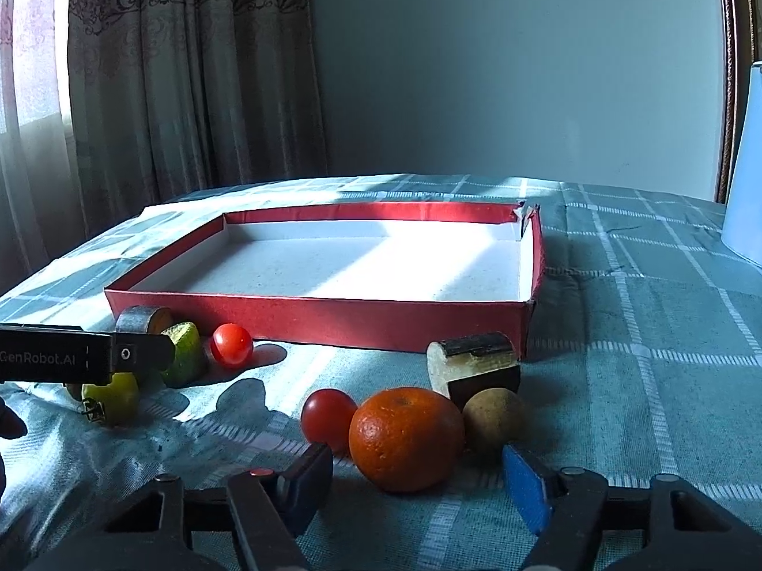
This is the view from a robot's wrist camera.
> How broad is the orange (cm)? Just the number.
4.2
> What's the depth to the red cherry tomato @ (230, 341) (cm)? Just the number.
23.2
> How long would a straight line from the red cherry tomato @ (230, 341) to the orange @ (407, 438) be (cm)? Just the number.
13.8
